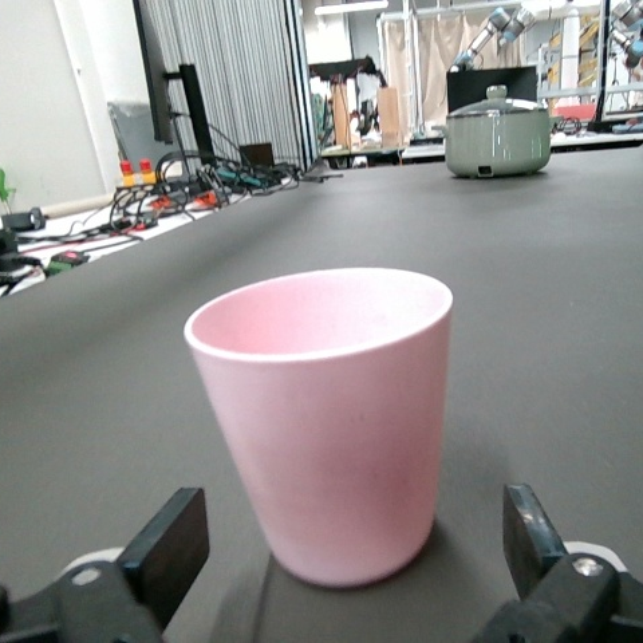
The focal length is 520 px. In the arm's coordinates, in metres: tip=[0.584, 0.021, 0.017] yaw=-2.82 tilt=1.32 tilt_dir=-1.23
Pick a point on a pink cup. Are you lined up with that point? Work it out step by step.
Pink cup: at (323, 365)
Spot straight below the gripper: (363, 555)
Gap right in the image ~ 0.001 m
Gap up in the image ~ -0.025 m, ignoring height (the point only appears above the landing spot because of the viewpoint)
Image right, in the arm's axes = (cos(yaw), sin(yaw)) = (cos(-2.82), sin(-2.82)) = (-0.949, -0.316)
Image up, in the arm's axes = (-sin(yaw), cos(yaw)) = (0.316, -0.949)
Move = gap right * image right + gap up * image up = 0.001 * (-0.949, -0.316) + (-0.025) * (0.316, -0.949) = (-0.009, 0.023) m
Goal = tip + move = (0.584, 0.021) + (-0.009, 0.023) = (0.575, 0.044) m
Distance to move = sqrt((-0.009)**2 + 0.023**2) = 0.025 m
Lined up (within 0.02 m)? 0.025 >= 0.02, so no
